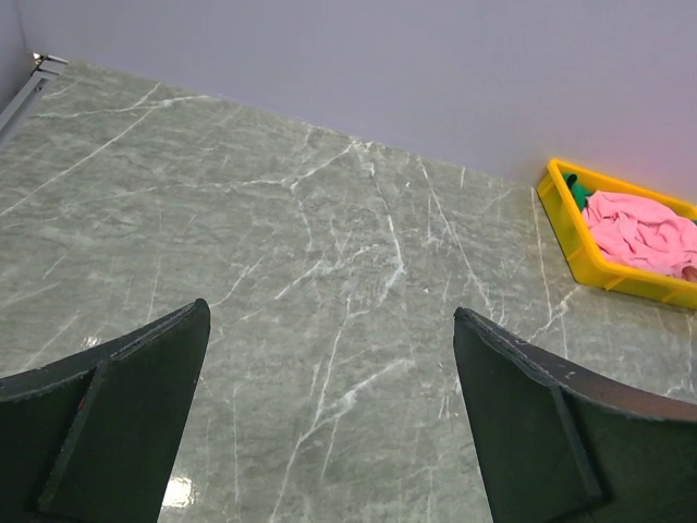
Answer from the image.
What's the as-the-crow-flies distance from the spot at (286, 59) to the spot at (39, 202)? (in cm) 36.8
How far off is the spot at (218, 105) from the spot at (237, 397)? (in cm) 44.0
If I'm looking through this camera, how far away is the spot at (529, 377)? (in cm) 8.8
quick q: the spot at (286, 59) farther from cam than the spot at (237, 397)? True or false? true
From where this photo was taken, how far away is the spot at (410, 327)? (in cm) 50.2
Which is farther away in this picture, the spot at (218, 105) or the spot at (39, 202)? spot at (218, 105)
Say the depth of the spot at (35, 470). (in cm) 6.8
